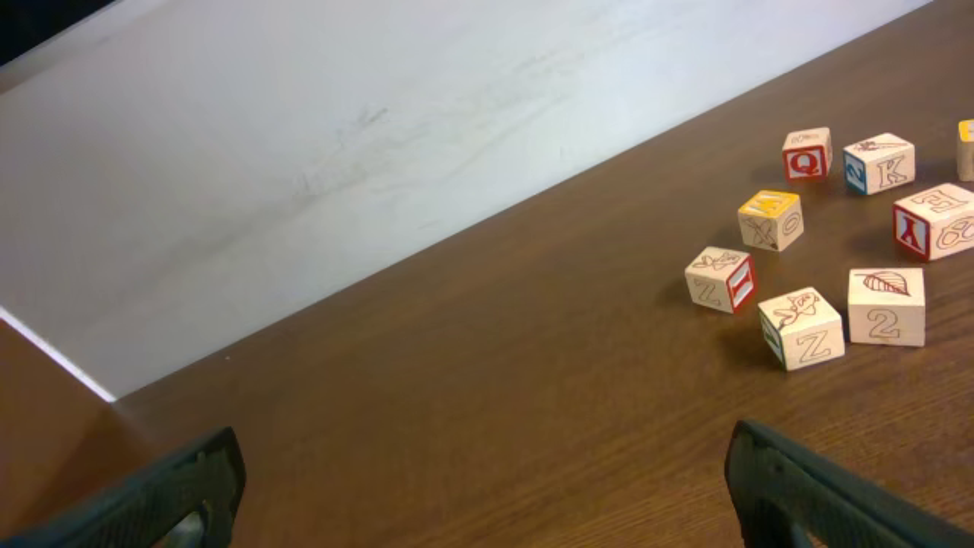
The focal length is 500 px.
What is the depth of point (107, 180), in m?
0.572
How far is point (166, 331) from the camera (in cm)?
66.9
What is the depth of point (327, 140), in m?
0.578
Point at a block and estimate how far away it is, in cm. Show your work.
Pixel: (802, 326)
Opposite edges: (765, 341), (839, 316)
Apparent size = sqrt((839 - 765)^2 + (341 - 316)^2) = 78 px
Physical size ≈ 4.0 cm
Distance = focal length * physical size / apparent size = 500 * 4.0 / 78 = 25.6 cm
